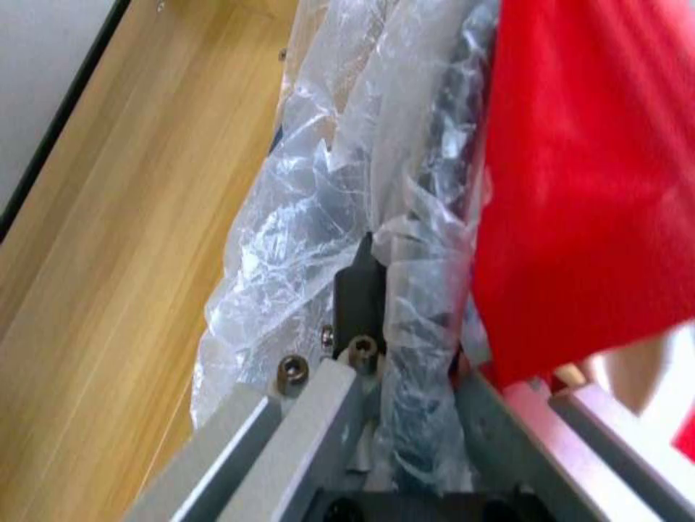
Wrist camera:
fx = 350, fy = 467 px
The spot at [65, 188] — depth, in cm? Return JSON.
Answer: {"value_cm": 47.0}
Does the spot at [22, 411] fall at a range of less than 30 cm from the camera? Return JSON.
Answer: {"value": false}
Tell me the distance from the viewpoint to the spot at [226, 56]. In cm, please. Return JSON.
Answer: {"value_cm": 44.2}
